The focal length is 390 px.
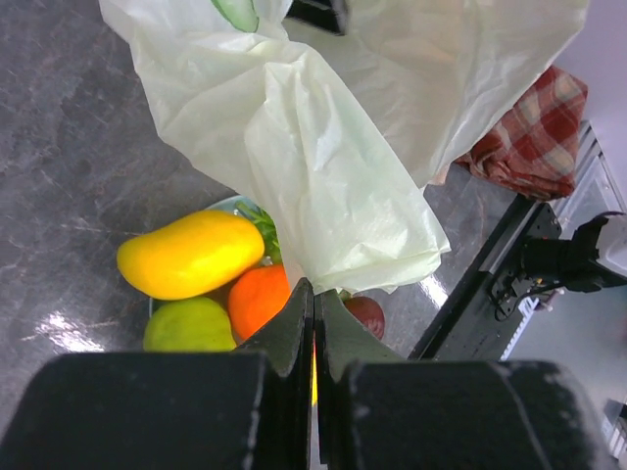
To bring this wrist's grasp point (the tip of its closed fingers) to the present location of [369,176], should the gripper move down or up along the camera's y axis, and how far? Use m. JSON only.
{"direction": "up", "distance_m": 0.042}

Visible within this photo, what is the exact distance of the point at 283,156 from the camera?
0.15 metres

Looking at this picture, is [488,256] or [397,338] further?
[488,256]

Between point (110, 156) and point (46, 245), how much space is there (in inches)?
3.44

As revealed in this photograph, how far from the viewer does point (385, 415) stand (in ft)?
0.10

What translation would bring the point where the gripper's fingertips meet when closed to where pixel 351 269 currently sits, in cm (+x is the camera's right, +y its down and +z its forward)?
(1.3, -0.6, -0.9)

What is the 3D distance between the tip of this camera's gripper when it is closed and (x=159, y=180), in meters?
0.25

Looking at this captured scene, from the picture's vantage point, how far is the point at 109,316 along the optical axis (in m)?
0.32

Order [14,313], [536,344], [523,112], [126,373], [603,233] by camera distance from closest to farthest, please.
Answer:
[126,373] < [14,313] < [603,233] < [523,112] < [536,344]

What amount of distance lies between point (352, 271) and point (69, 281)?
0.902 feet

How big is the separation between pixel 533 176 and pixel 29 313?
2.033ft

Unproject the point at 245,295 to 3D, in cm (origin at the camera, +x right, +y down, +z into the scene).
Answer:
(-6.0, 4.8, 31.5)

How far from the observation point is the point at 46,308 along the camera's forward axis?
302 millimetres

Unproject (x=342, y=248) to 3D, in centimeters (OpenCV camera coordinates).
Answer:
(0.9, 0.4, 14.2)

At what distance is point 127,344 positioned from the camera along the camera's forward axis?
1.088 ft

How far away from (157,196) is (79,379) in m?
0.34

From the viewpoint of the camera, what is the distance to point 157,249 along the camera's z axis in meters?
0.28

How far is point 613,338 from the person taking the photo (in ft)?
2.51

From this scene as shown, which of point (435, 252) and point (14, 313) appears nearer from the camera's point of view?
point (435, 252)

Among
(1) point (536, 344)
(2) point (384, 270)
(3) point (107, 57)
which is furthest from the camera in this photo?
(1) point (536, 344)

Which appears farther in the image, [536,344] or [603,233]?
[536,344]

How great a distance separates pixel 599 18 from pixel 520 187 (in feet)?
0.93

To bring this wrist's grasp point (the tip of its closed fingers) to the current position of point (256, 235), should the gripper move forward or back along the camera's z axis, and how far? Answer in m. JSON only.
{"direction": "forward", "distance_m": 0.188}

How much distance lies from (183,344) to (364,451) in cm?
27.9

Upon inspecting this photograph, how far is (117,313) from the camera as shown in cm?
32.7

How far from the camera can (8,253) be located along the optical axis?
0.950ft

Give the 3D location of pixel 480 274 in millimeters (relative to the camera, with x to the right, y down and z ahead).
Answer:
(238, 57, 566)
